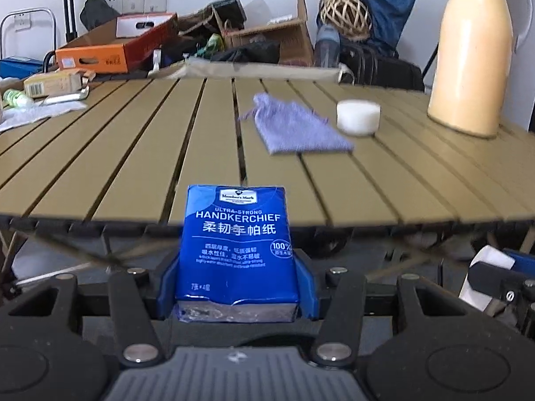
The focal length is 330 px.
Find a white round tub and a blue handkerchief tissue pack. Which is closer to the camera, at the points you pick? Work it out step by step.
White round tub: pixel (358, 116), depth ≈ 40.5 cm
Blue handkerchief tissue pack: pixel (239, 247), depth ≈ 14.3 cm
Comparison: 14.3 < 40.5
Answer: blue handkerchief tissue pack
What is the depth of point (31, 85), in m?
0.571
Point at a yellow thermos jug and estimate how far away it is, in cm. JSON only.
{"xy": [471, 52], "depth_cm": 39.7}
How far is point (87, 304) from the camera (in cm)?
8.6
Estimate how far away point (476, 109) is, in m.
0.423
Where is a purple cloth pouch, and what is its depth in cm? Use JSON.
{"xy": [296, 125], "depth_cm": 39.7}
